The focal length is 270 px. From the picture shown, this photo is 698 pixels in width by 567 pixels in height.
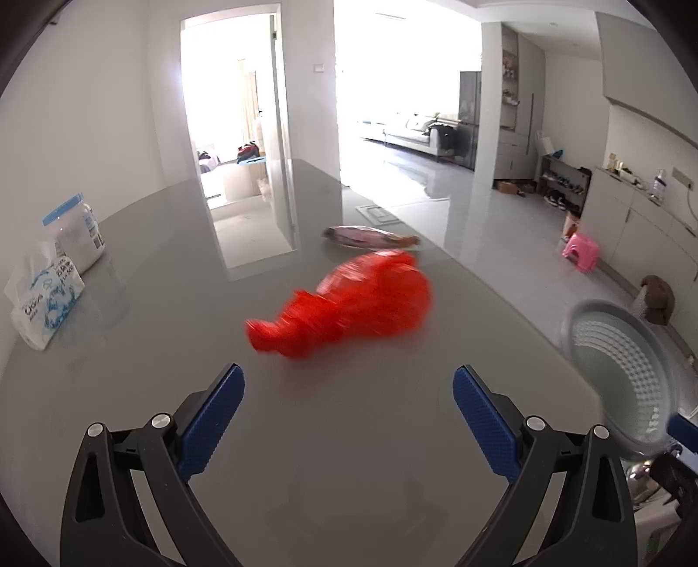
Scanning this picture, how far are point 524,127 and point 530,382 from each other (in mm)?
4034

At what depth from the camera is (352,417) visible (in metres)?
0.177

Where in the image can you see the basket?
(628,371)

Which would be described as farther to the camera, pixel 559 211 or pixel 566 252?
pixel 559 211

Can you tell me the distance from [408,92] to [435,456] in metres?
5.881

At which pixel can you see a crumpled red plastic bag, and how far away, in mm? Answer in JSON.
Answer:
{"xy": [349, 302], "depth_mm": 224}

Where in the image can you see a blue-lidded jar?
(80, 233)

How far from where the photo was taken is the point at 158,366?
20.6cm

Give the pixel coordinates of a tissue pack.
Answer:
(44,300)

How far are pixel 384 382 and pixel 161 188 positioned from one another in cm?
220.0

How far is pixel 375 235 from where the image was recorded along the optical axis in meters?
0.329

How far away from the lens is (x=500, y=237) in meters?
1.973

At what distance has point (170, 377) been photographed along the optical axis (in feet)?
0.652

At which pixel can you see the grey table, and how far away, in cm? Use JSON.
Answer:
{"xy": [305, 436], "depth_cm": 16.6}

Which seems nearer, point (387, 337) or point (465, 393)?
point (465, 393)

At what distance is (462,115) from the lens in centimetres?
334.4

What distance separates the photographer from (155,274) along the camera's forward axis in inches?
13.04

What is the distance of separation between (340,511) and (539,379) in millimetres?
193

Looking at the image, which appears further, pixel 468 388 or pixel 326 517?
pixel 326 517

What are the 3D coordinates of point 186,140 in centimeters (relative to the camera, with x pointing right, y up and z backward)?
(-124.1, 115.2, -151.4)

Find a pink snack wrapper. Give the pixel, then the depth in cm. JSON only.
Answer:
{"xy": [371, 237], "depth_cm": 32.9}

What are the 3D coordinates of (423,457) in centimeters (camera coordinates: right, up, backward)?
(4.9, -11.0, -15.0)

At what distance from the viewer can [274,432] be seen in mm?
167
